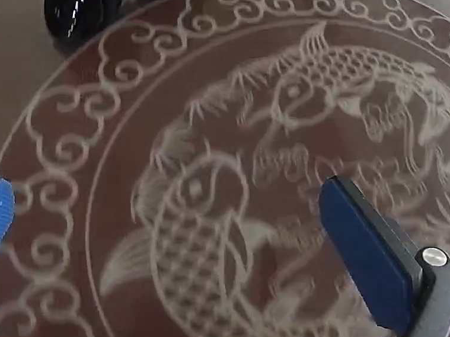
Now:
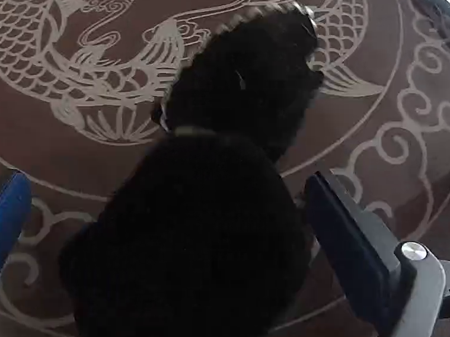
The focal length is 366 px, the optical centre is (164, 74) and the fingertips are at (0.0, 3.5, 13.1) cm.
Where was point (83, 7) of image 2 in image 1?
[271, 238]
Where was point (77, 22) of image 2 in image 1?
[265, 260]
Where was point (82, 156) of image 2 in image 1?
out of view
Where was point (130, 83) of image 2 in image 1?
out of view
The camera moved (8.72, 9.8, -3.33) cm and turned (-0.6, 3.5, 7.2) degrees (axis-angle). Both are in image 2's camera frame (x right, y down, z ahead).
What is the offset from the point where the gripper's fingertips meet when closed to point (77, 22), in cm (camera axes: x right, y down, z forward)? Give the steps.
Match in image 1: (265, 260)
Lens distortion: too large to triangulate
Estimated depth ~ 17.4 cm
Right of the camera = (x - centre x) * depth / focal length = (77 - 164) * 17.4 / 366 = -4.1 cm
Down from the camera = (y - centre y) * depth / focal length = (22 - 74) * 17.4 / 366 = -2.5 cm
Offset = (right, down, depth) - fingertips = (-4.1, -2.5, 17.4) - (0.0, 3.5, 13.1) = (-4.1, -6.0, 4.3) cm
If I closed now, would that point be between the fingertips? no
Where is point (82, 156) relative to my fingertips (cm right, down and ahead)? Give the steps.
Match in image 1: out of view, so can't triangulate
Estimated depth ~ 13.2 cm
Right of the camera ~ -3.1 cm
Down from the camera ~ 3.1 cm
Offset = (right, down, depth) - fingertips = (-3.1, 3.1, 13.2) - (0.0, 3.5, 13.1) = (-3.1, -0.4, 0.1) cm
If I closed now, would that point be between the fingertips? maybe
